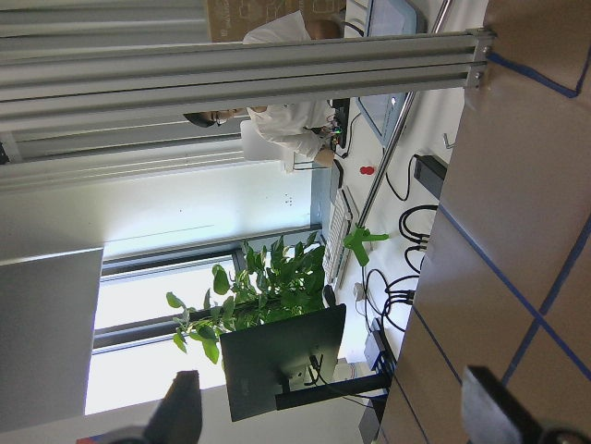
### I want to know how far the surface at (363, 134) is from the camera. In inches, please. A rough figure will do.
45 inches

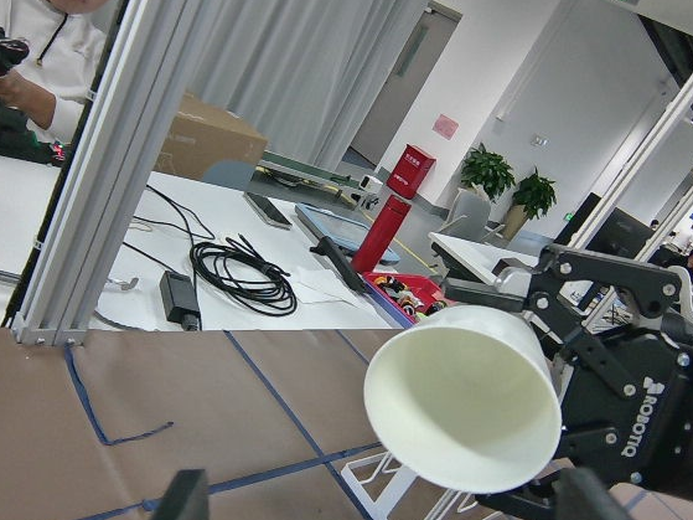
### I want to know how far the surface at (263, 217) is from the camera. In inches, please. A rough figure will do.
59 inches

